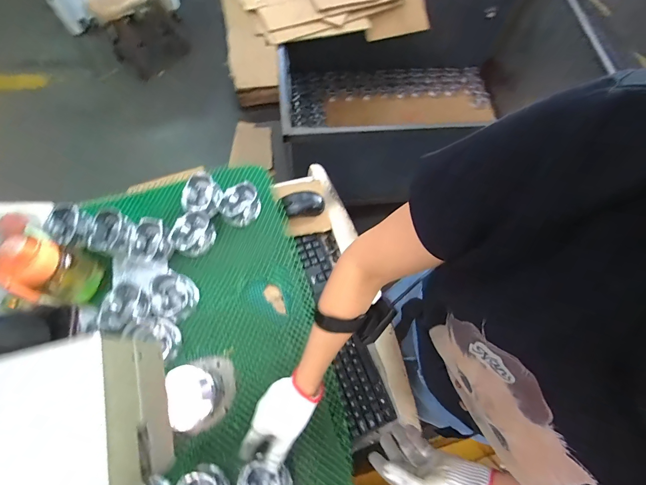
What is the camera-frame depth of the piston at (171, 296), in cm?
58.1
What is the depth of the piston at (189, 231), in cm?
62.2
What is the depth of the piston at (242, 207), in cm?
66.6
